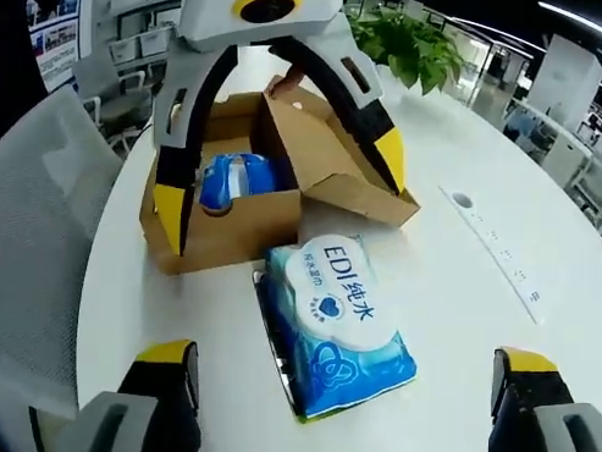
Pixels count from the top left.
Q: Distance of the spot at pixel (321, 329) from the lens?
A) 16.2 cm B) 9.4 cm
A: A) 16.2 cm
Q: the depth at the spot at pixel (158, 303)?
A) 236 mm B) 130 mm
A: A) 236 mm
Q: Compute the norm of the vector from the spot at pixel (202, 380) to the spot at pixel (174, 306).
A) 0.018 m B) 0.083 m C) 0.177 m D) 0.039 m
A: B) 0.083 m
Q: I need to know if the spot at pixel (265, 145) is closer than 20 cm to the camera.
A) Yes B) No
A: B) No
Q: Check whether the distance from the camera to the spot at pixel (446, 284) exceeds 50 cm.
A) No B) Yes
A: A) No
